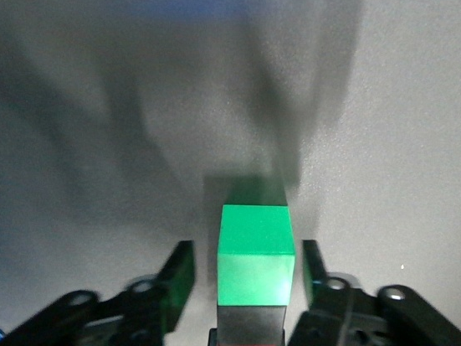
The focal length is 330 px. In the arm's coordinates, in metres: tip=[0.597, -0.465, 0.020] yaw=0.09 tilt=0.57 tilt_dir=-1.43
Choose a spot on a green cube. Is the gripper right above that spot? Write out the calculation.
Green cube: at (255, 249)
Where the gripper would land: (248, 271)
Error right in the image ≈ 0.004 m
Error up in the image ≈ 0.036 m
Image right, in the arm's axes = (cos(yaw), sin(yaw)) = (cos(0.09), sin(0.09)) = (0.996, 0.090)
Image up, in the arm's axes = (-sin(yaw), cos(yaw)) = (-0.090, 0.996)
Move = error right · image right + error up · image up = 0.004 · (0.996, 0.090) + 0.036 · (-0.090, 0.996) = (0.001, 0.036) m
Goal = tip + move = (0.597, -0.465) + (0.001, 0.036) = (0.598, -0.429) m
Length of the move = √(0.001² + 0.036²) = 0.036 m
Lined up (within 0.02 m)? 0.036 ≥ 0.02, so no
